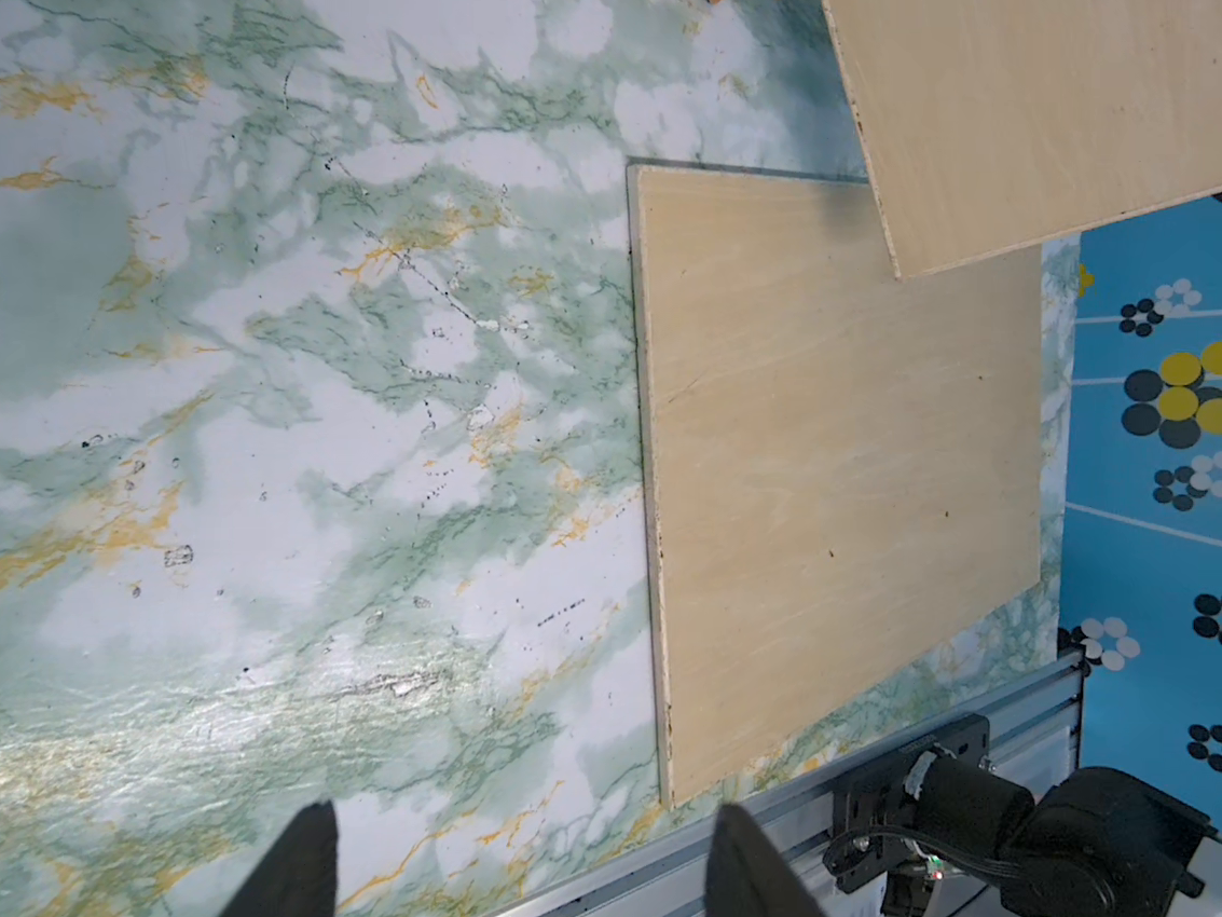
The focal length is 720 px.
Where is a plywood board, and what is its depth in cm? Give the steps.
Pixel: (836, 389)
Edge pixels: (833, 184), (853, 696)
Apparent size = sqrt((853 - 833)^2 + (696 - 184)^2) = 512 px
Real size: about 29.9 cm
Distance = focal length * real size / apparent size = 720 * 29.9 / 512 = 42.0 cm
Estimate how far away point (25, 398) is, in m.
0.210
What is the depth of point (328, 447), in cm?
26.3
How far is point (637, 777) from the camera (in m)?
0.365
